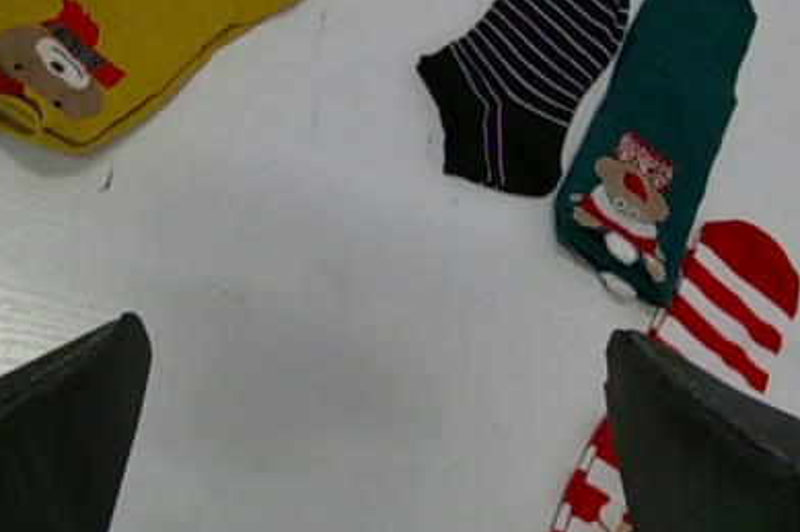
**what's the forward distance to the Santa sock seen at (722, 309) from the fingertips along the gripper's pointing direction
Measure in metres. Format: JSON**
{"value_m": 0.197}

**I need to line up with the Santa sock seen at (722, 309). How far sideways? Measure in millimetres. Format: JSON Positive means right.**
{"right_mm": 192}

